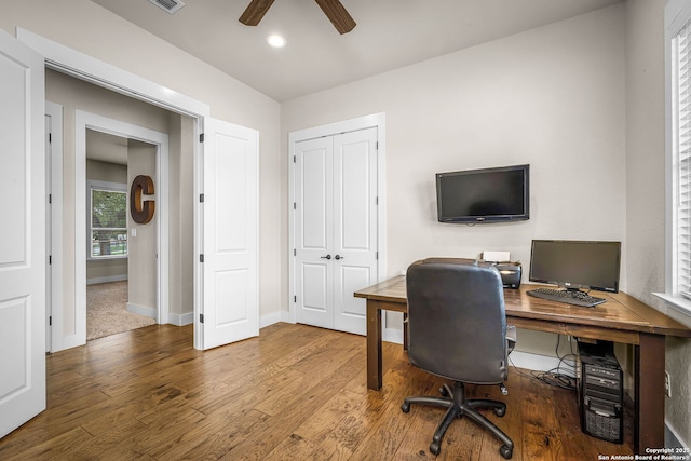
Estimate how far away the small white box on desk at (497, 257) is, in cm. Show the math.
Opposite edges: (481, 256), (510, 257)
Real size: about 25.7 cm
Size in the image = sqrt((510 - 481)^2 + (257 - 256)^2) = 29 px
Focal length: about 290 px
Depth = focal length * real size / size in the image = 290 * 25.7 / 29 = 257.0 cm
